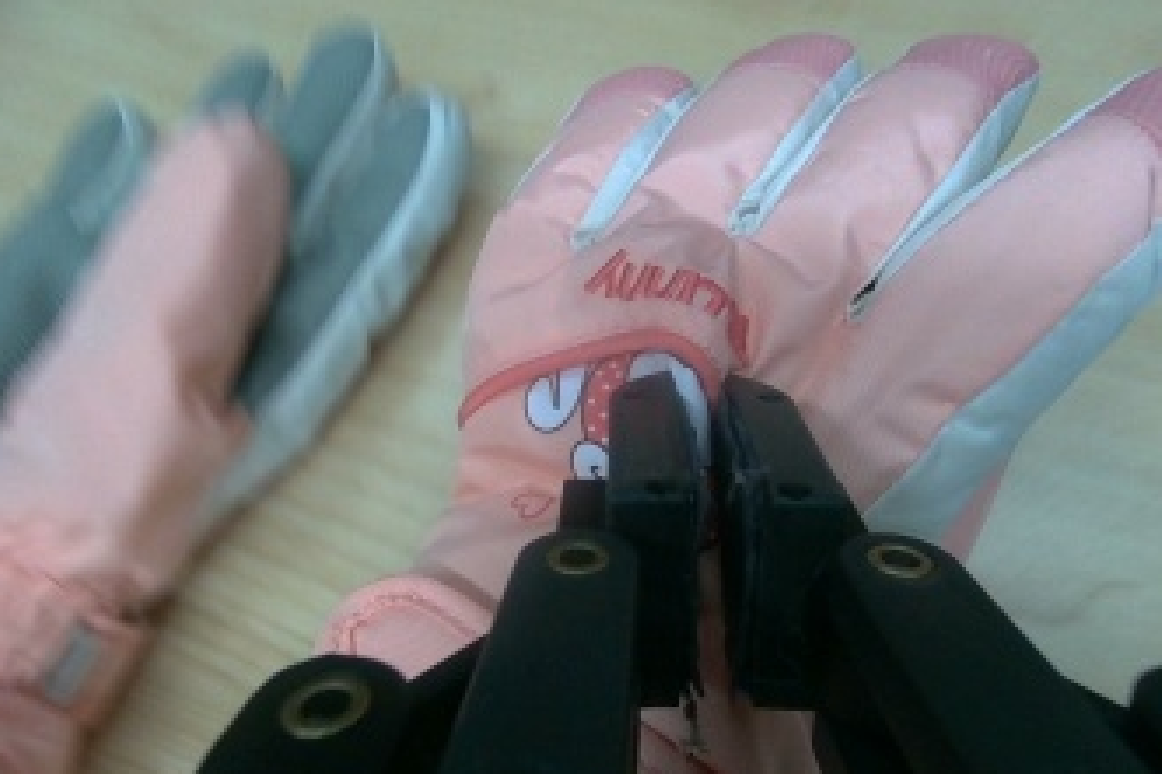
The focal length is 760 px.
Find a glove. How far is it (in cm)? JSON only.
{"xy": [183, 379], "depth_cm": 15.1}
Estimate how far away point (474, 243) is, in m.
0.21
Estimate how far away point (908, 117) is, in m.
0.14
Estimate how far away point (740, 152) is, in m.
0.15
